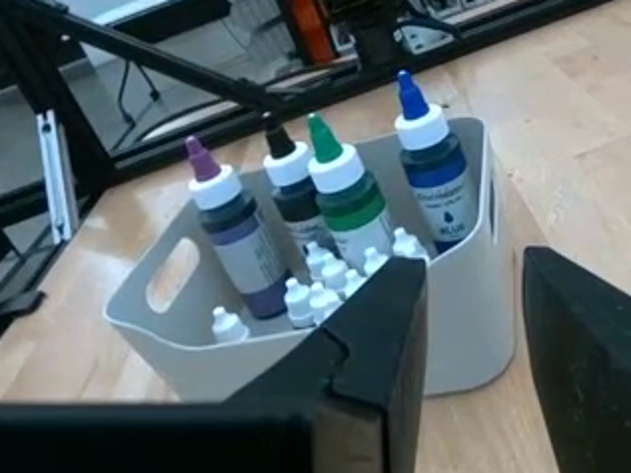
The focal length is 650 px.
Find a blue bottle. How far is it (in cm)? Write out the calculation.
Position in the image: (434, 160)
Edges: (403, 169), (459, 147)
Apparent size = √((459 - 403)² + (169 - 147)²) = 60 px
Physical size ≈ 3.2 cm
Distance = focal length · physical size / apparent size = 650 · 3.2 / 60 = 34.7 cm
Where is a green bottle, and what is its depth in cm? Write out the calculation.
Position in the image: (350, 200)
Edges: (312, 114), (371, 247)
Apparent size = √((371 - 312)² + (247 - 114)²) = 145 px
Physical size ≈ 7.6 cm
Distance = focal length · physical size / apparent size = 650 · 7.6 / 145 = 34.1 cm
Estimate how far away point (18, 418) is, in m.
0.035
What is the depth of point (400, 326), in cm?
7.4
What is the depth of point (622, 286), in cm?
32.2
